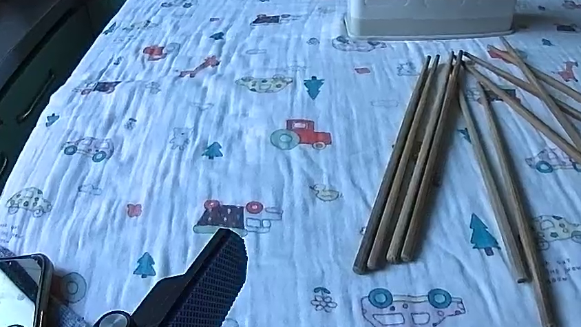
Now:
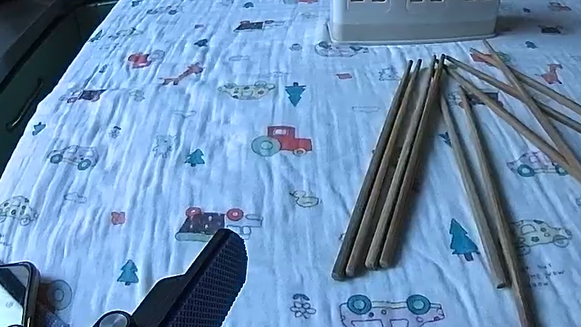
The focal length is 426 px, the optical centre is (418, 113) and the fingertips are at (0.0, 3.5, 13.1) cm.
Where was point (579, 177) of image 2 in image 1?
out of view
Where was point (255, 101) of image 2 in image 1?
[273, 94]
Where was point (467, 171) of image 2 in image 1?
[486, 167]
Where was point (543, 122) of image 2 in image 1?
[560, 119]
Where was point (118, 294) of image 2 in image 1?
[134, 287]
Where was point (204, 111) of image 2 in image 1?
[222, 103]
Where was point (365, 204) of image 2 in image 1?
[386, 198]
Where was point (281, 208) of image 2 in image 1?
[301, 201]
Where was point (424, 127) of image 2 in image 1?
[443, 122]
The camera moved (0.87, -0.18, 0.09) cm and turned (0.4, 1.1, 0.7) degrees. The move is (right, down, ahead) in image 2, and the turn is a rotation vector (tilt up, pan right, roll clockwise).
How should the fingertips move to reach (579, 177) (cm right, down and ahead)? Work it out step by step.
Same point in image 1: out of view, so can't triangulate
Depth ≈ 30.6 cm
Right of the camera ≈ 12.3 cm
Down from the camera ≈ 4.9 cm
From the fingertips = (right, down, depth) - fingertips = (12.3, 4.9, 30.6) - (0.0, 3.5, 13.1) = (12.3, 1.4, 17.5) cm
If I closed now, would that point be between the fingertips? no
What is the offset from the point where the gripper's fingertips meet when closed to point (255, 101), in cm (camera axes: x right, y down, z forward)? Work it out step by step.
Same point in image 1: (273, 94)
Lens distortion: small
Without the rotation = (273, 94) rotated by (-0.4, -1.1, -0.7) degrees = (264, 99)
Shift in x = 264 - 255 = 9 px, too small to triangulate
Depth ≈ 34.5 cm
Right of the camera ≈ -14.0 cm
Down from the camera ≈ -1.0 cm
From the fingertips = (right, down, depth) - fingertips = (-14.0, -1.0, 34.5) - (0.0, 3.5, 13.1) = (-14.0, -4.5, 21.4) cm
If I closed now, would that point be between the fingertips? no
